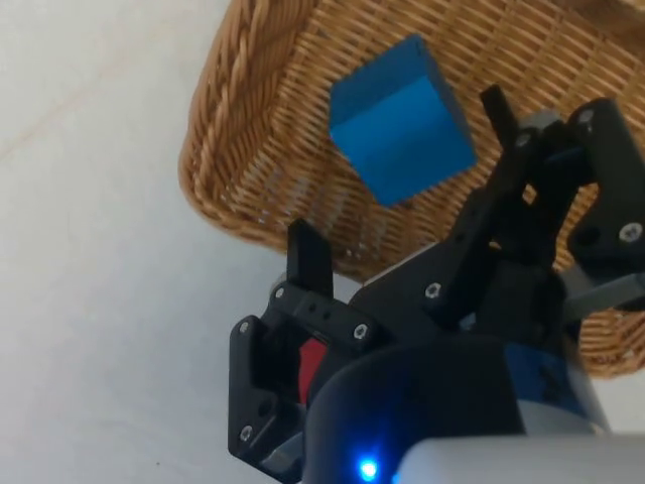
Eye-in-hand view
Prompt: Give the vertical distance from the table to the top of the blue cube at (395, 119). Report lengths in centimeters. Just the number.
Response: 7.0

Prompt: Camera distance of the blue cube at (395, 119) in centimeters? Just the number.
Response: 26.3

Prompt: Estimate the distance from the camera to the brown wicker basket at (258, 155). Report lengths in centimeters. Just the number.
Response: 32.8

